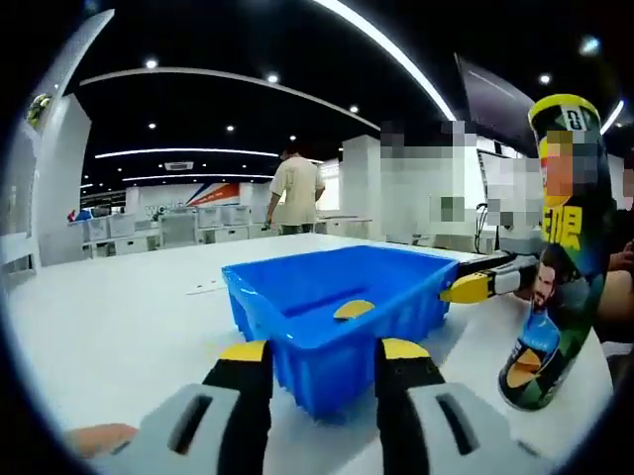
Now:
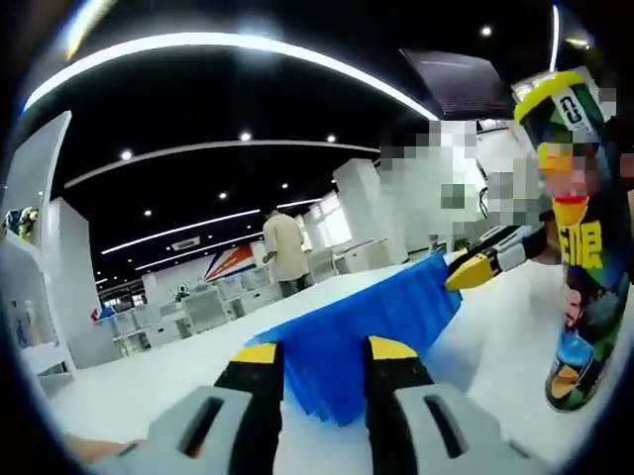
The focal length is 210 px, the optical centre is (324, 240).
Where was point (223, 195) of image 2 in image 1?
[230, 128]
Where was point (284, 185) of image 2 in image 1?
[292, 137]
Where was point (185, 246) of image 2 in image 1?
[177, 168]
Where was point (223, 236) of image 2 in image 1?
[216, 168]
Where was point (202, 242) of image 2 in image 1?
[194, 169]
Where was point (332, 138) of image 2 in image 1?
[355, 109]
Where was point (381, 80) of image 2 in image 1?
[424, 75]
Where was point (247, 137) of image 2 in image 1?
[274, 79]
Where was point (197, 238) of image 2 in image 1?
[191, 164]
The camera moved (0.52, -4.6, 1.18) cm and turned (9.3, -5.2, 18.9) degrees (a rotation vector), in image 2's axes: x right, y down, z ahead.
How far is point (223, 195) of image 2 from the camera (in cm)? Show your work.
Match in image 1: (230, 128)
Lens distortion: too large to triangulate
Depth ≈ 398.6 cm
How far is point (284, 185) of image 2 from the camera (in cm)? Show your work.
Match in image 1: (292, 137)
Lens distortion: too large to triangulate
Depth ≈ 476.1 cm
